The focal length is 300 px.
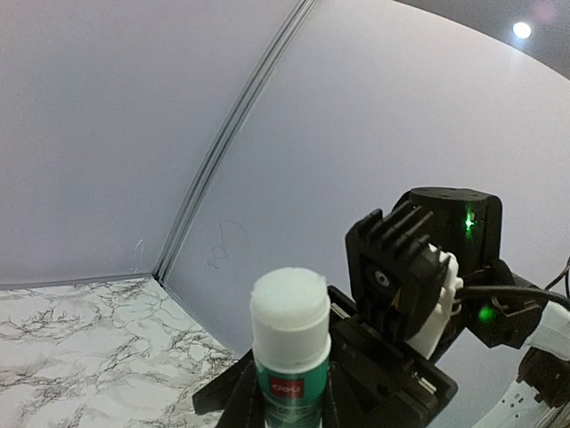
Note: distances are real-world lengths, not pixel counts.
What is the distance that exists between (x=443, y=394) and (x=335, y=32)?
30.39 inches

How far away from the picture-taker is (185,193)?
0.750 meters

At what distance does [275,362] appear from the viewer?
6.3 centimetres

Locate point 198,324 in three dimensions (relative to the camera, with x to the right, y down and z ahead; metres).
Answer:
(-0.221, 0.247, 0.669)

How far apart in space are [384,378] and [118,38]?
577mm

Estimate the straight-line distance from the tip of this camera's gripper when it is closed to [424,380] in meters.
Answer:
0.081

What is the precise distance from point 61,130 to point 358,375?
1.797 ft

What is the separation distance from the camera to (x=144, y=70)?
1.550ft

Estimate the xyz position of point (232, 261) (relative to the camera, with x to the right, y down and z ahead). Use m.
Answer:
(-0.141, 0.101, 0.724)

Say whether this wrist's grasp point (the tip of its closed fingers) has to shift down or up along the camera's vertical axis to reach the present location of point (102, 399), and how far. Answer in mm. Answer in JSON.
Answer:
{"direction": "down", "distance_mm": 216}

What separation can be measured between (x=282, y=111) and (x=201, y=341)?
1.860ft

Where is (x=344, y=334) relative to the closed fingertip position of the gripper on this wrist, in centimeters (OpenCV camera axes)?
(2.7, 0.6, 5.3)

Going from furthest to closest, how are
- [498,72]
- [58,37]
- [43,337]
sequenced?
[498,72], [43,337], [58,37]

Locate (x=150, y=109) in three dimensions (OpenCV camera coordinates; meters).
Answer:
(-0.282, -0.223, 0.532)

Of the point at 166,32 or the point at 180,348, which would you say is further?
the point at 180,348

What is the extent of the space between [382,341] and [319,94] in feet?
2.053

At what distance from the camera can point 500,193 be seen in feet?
1.627

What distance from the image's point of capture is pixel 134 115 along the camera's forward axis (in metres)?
0.510

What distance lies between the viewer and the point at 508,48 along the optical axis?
1.590 feet

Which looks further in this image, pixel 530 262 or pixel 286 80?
pixel 286 80

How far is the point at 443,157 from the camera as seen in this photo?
546 mm

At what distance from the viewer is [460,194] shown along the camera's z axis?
186 millimetres

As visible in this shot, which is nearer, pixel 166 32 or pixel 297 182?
pixel 166 32

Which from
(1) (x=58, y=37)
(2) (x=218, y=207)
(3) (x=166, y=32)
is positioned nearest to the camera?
(1) (x=58, y=37)

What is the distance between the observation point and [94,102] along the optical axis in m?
0.424

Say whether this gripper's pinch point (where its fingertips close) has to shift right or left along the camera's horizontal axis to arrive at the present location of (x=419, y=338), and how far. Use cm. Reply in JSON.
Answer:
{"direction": "right", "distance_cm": 6.5}

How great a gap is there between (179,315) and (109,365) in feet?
0.833
